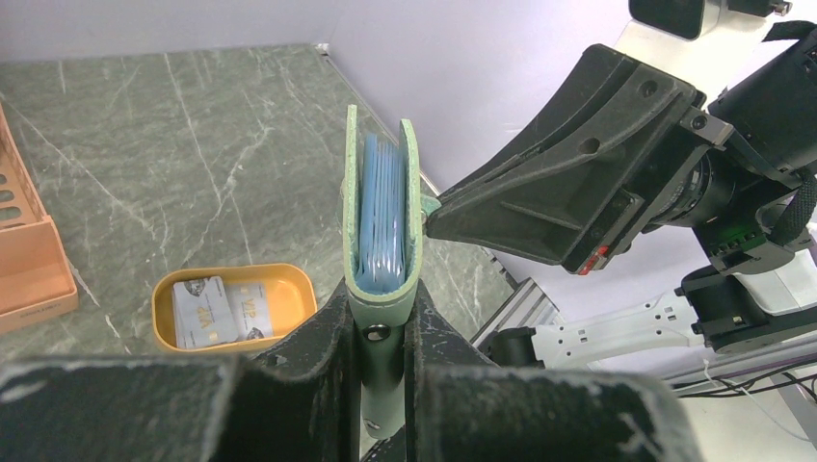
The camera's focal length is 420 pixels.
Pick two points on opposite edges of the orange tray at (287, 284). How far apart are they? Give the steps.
True span ~ 19.6 cm
Edge pixels: (152, 313), (316, 304)
Apparent span = sqrt((316 - 152)**2 + (313 - 304)**2) = 164 px
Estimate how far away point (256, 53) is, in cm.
82.3
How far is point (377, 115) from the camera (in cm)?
97.0
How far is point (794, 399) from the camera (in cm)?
65.1
